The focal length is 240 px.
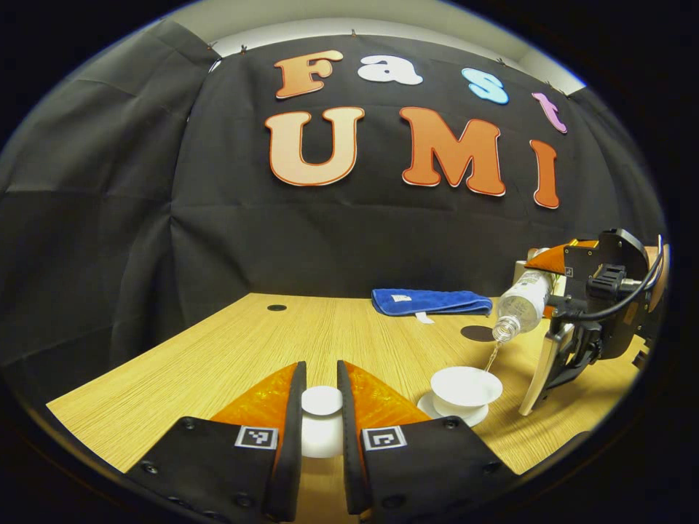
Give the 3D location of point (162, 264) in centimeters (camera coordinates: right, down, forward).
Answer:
(-54.9, 0.6, 52.5)

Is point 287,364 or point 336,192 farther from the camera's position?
point 336,192

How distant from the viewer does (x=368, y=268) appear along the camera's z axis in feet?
2.369

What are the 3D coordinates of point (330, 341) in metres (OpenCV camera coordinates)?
(-0.033, 0.178, 0.431)

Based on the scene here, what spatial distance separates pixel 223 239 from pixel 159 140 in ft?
1.456

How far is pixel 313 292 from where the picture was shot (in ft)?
2.431

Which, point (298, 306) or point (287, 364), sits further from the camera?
point (298, 306)

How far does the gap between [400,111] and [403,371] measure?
2.631 ft

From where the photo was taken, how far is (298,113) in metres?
0.610

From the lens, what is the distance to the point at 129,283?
1.308 ft

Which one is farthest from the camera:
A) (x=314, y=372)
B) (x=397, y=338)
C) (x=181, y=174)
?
(x=181, y=174)

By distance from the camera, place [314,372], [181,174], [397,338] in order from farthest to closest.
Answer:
1. [181,174]
2. [397,338]
3. [314,372]

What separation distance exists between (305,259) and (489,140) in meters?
0.801

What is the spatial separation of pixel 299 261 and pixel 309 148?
41.3 centimetres

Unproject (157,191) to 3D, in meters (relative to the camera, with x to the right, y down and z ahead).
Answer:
(-0.547, -0.244, 0.476)

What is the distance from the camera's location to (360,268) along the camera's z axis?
2.369ft

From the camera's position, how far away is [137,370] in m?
0.190

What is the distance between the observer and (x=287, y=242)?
69.9 centimetres

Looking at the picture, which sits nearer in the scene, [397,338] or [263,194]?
[397,338]

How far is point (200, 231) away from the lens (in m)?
0.613

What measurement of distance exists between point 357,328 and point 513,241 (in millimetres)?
633

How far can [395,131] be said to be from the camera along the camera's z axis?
2.035 ft

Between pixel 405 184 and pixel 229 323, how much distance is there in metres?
0.645
